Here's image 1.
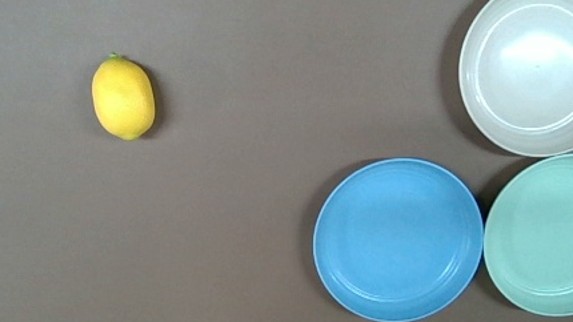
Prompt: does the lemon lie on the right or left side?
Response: left

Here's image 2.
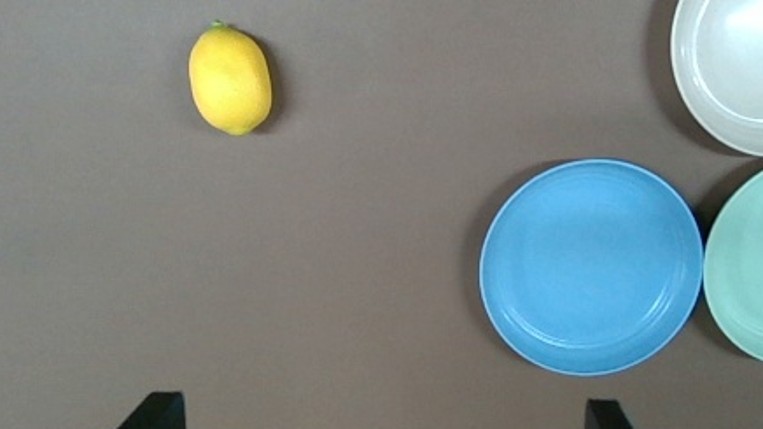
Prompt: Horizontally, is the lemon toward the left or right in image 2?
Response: left

